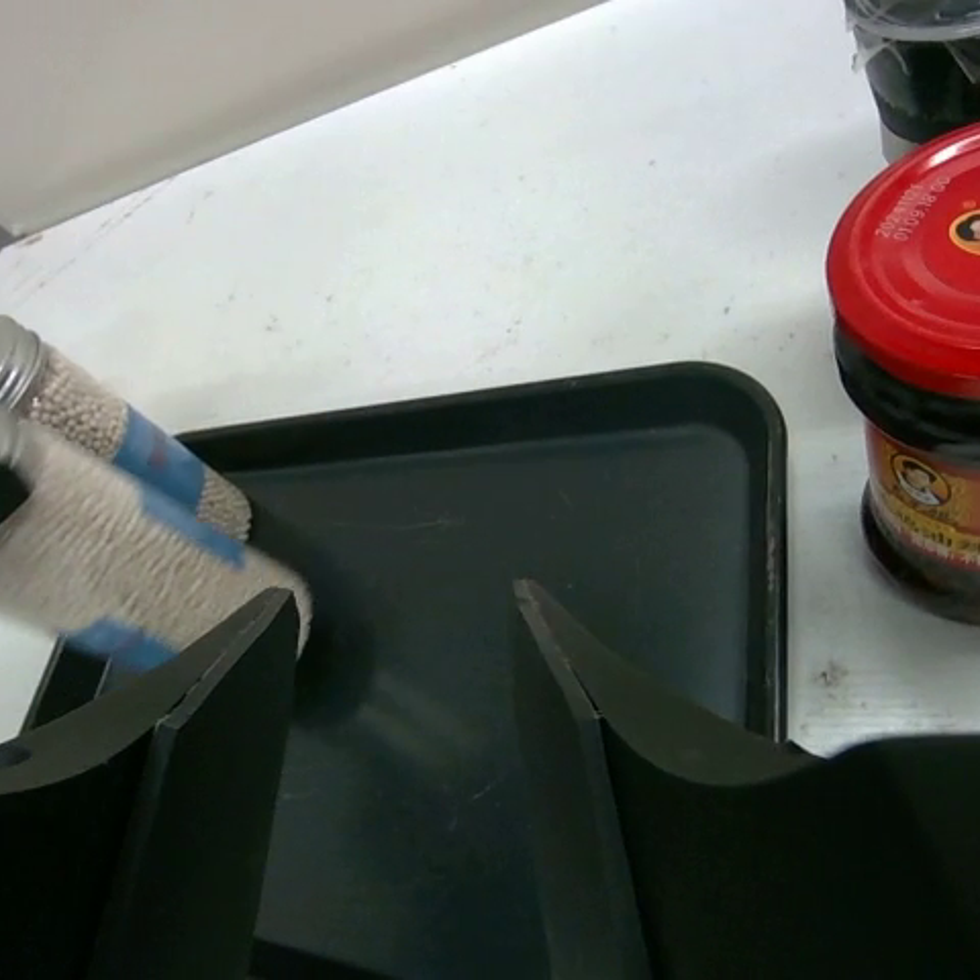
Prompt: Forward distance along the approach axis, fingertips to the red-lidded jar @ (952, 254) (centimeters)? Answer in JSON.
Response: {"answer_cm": 5.2}

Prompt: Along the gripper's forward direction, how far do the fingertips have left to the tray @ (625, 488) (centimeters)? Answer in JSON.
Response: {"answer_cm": 12.6}

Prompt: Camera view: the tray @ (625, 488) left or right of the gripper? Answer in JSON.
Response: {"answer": "right"}

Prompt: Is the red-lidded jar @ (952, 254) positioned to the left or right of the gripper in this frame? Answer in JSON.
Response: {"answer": "right"}

